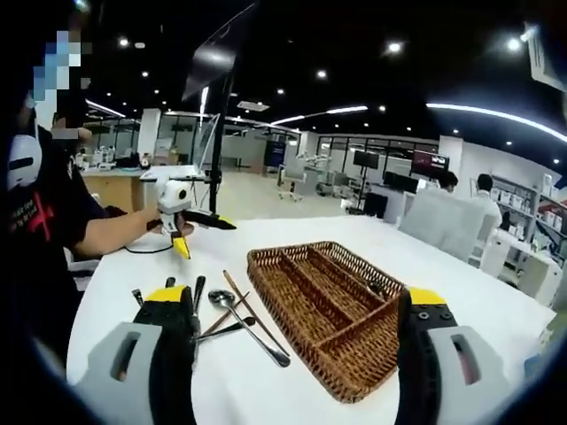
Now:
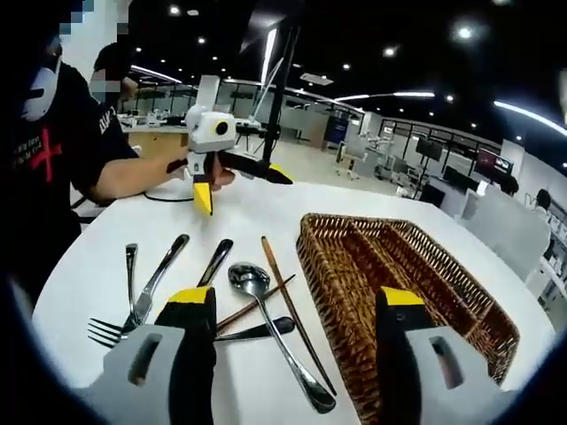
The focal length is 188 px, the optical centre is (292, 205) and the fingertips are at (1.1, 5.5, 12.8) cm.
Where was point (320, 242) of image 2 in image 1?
[263, 268]
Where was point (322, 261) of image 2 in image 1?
[263, 281]
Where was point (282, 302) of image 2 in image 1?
[245, 308]
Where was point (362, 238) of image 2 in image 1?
[290, 261]
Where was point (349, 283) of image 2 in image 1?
[286, 291]
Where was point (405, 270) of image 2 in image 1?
[328, 277]
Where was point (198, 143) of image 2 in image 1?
[168, 207]
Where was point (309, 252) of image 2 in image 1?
[255, 276]
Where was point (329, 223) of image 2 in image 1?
[267, 254]
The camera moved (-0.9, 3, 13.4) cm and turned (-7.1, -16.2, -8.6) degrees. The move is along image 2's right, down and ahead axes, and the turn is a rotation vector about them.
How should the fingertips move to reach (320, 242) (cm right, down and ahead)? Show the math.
Match in image 1: (263, 268)
Lens distortion: too large to triangulate
Depth ≈ 29.4 cm
Right of the camera = (x - centre x) * depth / focal length = (320 - 292) * 29.4 / 188 = 4.4 cm
Down from the camera = (y - centre y) * depth / focal length = (242 - 205) * 29.4 / 188 = 5.8 cm
Offset = (right, down, depth) - fingertips = (4.4, 5.8, 29.4) - (1.1, 5.5, 12.8) = (3.3, 0.3, 16.6) cm
Would closing now pinch that exact spot? no
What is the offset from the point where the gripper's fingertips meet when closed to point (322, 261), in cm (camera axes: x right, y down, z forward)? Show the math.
Match in image 1: (263, 281)
Lens distortion: too large to triangulate
Depth ≈ 18.7 cm
Right of the camera ≈ 3.0 cm
Down from the camera ≈ 5.8 cm
Offset = (right, down, depth) - fingertips = (3.0, 5.8, 18.7) - (1.1, 5.5, 12.8) = (1.9, 0.3, 5.9) cm
Would closing now pinch that exact spot? no
